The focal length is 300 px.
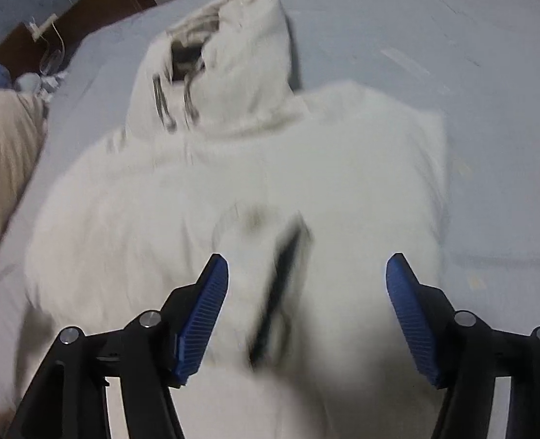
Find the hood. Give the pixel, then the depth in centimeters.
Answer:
[223,65], 29.0 centimeters

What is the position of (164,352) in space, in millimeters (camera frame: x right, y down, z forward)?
(-30, 37, 75)

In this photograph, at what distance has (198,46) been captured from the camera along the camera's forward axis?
0.354 m

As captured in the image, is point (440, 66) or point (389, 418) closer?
point (389, 418)

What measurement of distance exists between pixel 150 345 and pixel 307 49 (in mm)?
417

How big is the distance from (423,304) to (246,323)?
132 mm

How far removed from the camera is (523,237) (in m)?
0.175

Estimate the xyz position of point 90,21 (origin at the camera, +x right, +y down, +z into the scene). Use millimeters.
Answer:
(-789, -775, 872)

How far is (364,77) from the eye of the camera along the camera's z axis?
31.6 centimetres

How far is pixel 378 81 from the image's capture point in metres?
0.305

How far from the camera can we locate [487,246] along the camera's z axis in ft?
0.611

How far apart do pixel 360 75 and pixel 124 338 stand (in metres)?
0.353

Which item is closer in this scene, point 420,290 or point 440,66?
point 420,290

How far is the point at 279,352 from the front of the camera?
19.2cm

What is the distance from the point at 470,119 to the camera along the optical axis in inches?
9.39

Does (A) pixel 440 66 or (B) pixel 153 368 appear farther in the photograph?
(A) pixel 440 66

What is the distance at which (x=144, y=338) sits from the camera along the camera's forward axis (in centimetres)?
7.5

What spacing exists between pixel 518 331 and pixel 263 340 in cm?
18.7
